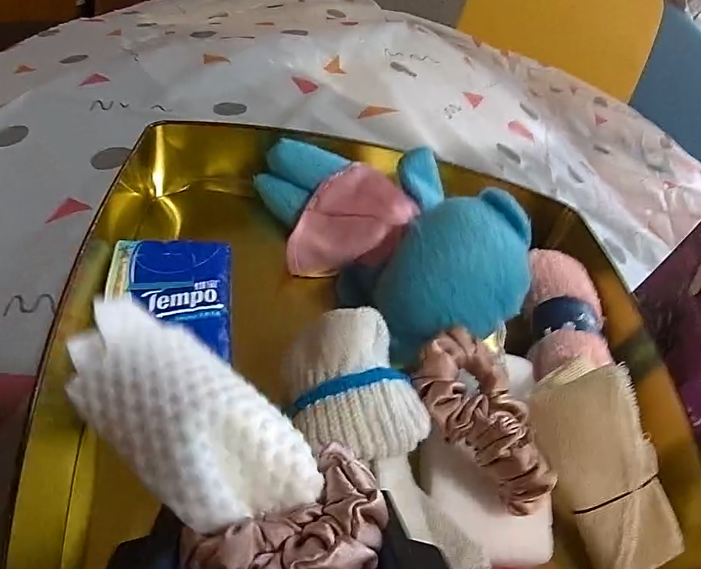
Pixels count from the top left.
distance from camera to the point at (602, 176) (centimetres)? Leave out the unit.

63.9

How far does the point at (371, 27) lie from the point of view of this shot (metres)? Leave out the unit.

0.527

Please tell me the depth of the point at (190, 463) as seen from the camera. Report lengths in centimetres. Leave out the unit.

8.8

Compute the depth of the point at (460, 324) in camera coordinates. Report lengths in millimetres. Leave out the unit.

184

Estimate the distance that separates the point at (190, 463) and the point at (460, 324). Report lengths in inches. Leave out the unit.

4.9

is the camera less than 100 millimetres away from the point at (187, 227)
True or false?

False.

